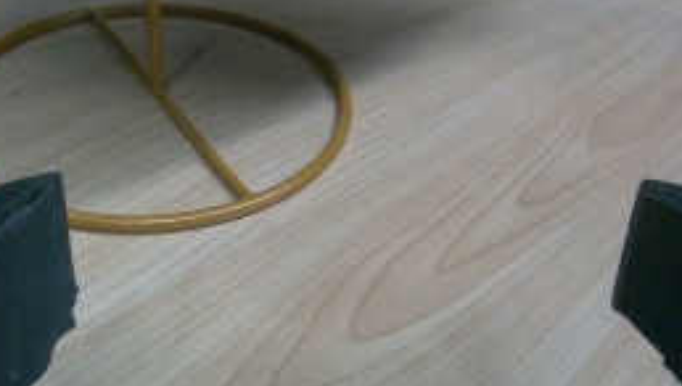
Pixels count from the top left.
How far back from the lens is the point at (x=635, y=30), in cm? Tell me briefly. Its depth is about 35.3 centimetres.
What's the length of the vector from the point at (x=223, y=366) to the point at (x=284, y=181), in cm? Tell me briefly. My estimate is 7.3 centimetres.
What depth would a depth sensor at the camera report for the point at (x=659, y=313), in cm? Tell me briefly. About 8.8 centimetres from the camera.
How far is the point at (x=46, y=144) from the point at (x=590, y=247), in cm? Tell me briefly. Somewhere around 19.5 centimetres.
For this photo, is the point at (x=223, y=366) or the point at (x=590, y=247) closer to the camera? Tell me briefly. the point at (x=223, y=366)
